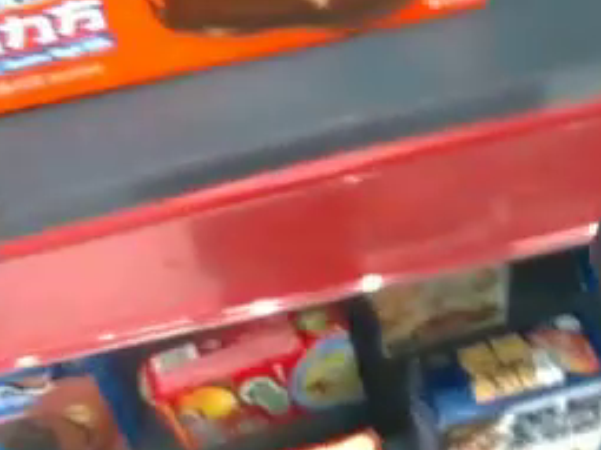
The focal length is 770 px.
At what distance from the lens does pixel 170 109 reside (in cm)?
22.2

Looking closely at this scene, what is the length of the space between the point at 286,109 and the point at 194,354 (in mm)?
324

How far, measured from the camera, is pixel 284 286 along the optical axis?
0.211 m

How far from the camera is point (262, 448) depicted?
54.0 cm

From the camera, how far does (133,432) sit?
54.6 cm

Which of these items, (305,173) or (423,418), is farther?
(423,418)

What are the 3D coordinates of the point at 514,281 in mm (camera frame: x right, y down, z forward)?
(153, 41, 571)

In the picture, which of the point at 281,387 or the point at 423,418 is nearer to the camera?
the point at 423,418

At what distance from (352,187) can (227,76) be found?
5.4 centimetres

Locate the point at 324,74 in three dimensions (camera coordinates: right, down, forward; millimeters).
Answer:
(6, -42, 220)

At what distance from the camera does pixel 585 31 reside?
212 mm

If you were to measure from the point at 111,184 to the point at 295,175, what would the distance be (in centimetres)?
4.9

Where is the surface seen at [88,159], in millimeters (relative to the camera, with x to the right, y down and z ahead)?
(-60, -19, 214)

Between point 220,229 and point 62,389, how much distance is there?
0.350 m

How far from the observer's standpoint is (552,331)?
0.418 meters

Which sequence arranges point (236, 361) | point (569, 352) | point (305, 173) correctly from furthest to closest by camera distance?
point (236, 361), point (569, 352), point (305, 173)

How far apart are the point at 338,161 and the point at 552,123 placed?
0.176 ft

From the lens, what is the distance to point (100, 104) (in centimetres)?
22.8

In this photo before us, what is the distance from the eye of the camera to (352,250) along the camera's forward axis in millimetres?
209

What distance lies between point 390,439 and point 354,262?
0.355 metres

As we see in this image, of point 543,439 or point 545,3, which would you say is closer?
point 545,3

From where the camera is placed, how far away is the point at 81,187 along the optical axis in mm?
206

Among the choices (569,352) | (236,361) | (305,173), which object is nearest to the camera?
(305,173)
